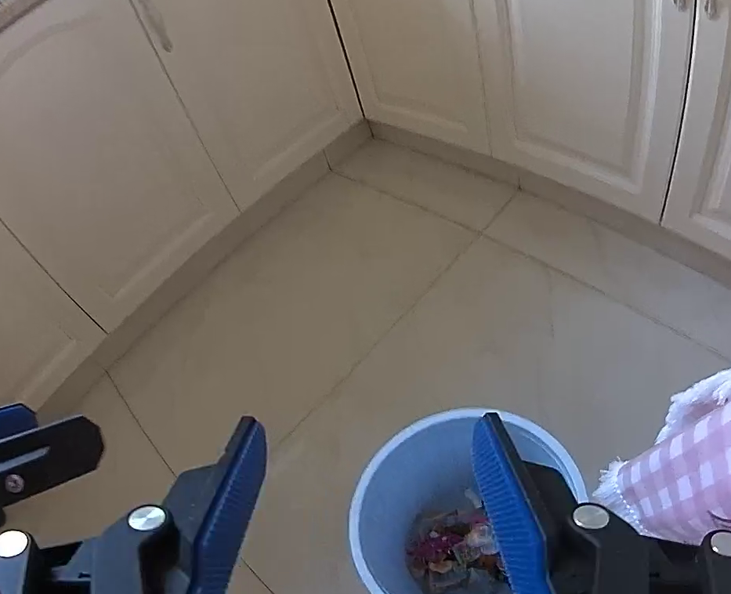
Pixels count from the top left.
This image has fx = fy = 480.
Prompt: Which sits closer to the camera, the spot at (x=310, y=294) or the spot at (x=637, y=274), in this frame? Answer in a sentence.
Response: The spot at (x=637, y=274) is the nearer one.

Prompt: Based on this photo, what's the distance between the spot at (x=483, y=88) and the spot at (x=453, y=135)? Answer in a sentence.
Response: I get 18.5 cm.

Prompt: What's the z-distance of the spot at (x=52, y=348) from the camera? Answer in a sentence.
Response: The camera is 88.1 cm from the spot at (x=52, y=348).

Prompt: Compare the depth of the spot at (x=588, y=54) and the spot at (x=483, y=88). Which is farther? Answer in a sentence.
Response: That would be the spot at (x=483, y=88).

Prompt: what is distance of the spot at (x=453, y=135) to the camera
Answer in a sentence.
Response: It's 107.3 cm away.

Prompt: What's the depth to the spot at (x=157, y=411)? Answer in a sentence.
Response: It's roughly 92.5 cm from the lens.

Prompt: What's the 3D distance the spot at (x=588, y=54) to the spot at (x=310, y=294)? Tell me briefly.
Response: About 71.6 cm, straight-line.

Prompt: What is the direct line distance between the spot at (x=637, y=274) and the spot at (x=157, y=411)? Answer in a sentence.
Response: It comes to 100.9 cm.

